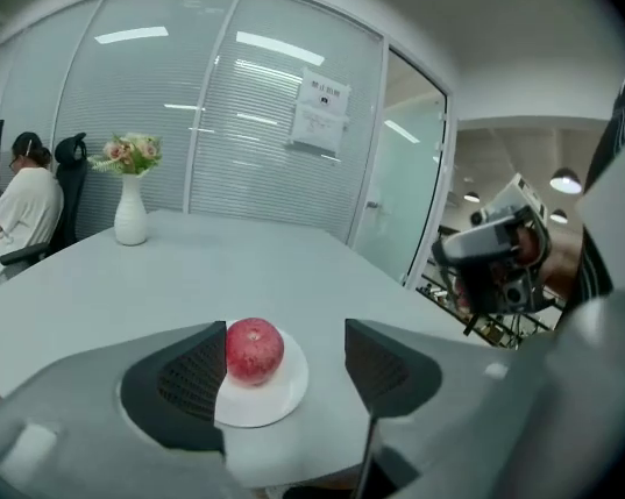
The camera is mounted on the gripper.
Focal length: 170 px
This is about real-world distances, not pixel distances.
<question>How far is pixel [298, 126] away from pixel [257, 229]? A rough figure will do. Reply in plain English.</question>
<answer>About 0.67m.</answer>
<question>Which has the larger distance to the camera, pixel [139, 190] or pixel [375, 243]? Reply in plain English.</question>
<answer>I think pixel [375, 243].</answer>
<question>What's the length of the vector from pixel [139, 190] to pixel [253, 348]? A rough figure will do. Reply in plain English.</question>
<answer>~0.55m</answer>
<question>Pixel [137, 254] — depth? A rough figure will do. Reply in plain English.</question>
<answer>Looks like 0.33m.</answer>
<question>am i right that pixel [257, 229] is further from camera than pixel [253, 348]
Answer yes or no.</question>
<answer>yes</answer>
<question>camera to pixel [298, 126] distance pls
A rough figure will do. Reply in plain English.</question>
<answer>It's about 0.90m away.</answer>
